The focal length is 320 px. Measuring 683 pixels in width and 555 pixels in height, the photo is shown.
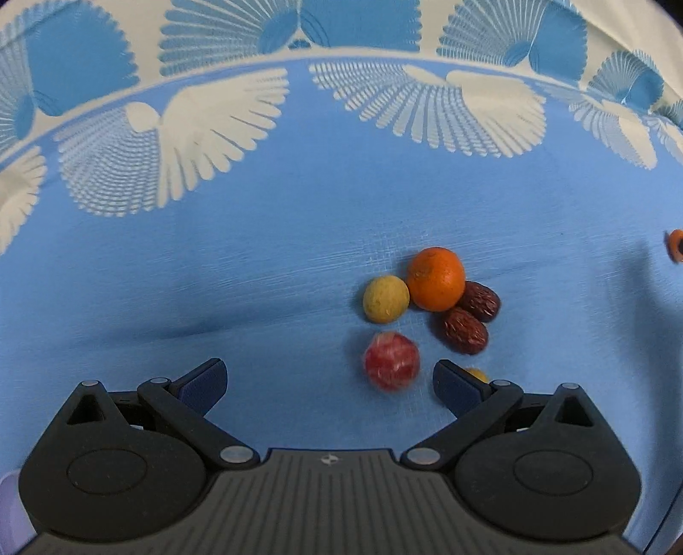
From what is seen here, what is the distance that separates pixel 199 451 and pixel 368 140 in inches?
9.81

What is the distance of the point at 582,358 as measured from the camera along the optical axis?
173 mm

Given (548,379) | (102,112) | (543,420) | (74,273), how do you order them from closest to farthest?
(543,420) → (548,379) → (74,273) → (102,112)

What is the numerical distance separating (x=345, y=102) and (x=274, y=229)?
0.487 feet

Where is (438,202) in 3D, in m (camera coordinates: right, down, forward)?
(0.078, -0.061, 0.221)

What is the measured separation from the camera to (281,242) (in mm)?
209

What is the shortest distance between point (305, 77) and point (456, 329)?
0.894 ft

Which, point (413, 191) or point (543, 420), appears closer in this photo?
point (543, 420)

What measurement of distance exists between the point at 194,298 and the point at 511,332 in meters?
0.21

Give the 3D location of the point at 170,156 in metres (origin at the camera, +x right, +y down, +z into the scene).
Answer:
(-0.144, -0.114, 0.240)

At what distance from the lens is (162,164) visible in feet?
0.78

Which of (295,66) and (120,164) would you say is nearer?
(120,164)

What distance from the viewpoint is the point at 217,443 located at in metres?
0.06

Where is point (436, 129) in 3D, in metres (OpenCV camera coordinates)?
(0.093, -0.140, 0.251)

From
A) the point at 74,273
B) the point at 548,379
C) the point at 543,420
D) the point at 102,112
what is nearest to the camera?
the point at 543,420

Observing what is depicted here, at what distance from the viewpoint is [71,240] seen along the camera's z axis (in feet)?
0.70

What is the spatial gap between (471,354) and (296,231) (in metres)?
0.14

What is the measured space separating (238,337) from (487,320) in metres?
0.15

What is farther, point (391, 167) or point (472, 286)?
point (391, 167)

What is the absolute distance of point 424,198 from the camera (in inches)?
8.74

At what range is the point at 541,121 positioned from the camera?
0.873 ft

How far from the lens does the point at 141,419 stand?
0.08 meters

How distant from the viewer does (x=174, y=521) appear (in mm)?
37
